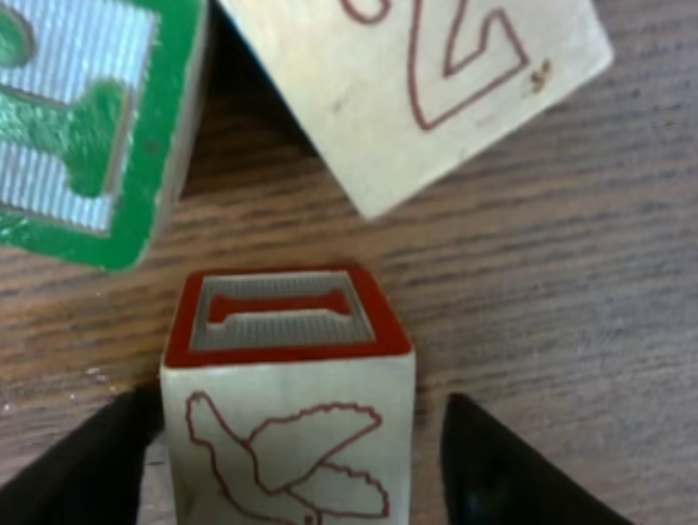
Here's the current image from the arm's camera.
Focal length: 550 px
From the jaws, how far left or right is the toy block? Answer in a sentence. Answer: My estimate is 3mm right.
To line the hand up with the red-topped cube, how far left or right, and how far up or down? Reply in plain English. Answer: 1mm left and 26mm up to line up with the red-topped cube.
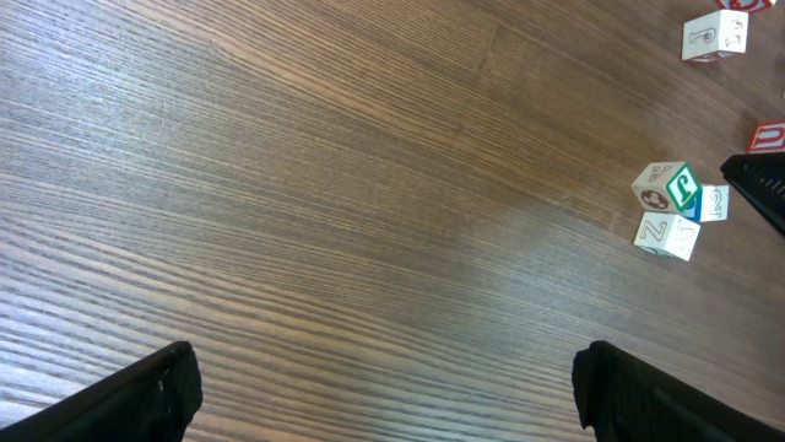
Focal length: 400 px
From the jaws, how far left or right is the letter block at (x=673, y=205)? Answer in a sentence. Answer: My estimate is 220mm right.
